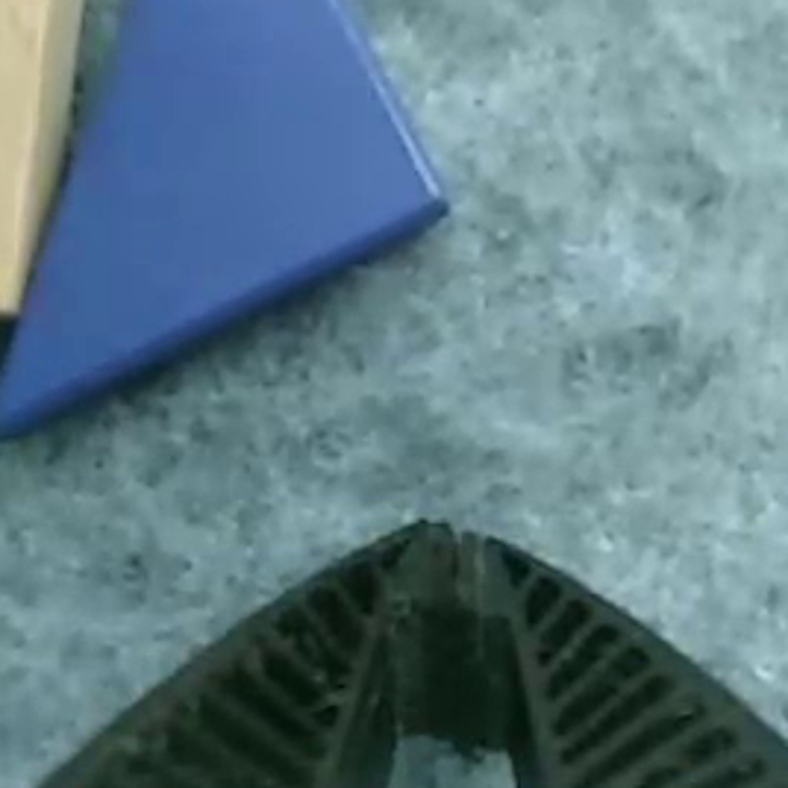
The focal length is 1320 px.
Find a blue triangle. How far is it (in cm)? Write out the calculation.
Location: (219, 136)
Opposite edges: (89, 103), (425, 228)
Size in pixels = √((425 − 89)² + (228 − 103)²) = 358 px
Real size ≈ 3.3 cm
Distance from the camera = focal length × real size / size in pixels = 1320 × 3.3 / 358 = 12.2 cm
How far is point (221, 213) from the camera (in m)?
0.12
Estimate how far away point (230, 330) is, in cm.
13.0
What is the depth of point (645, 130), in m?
0.13
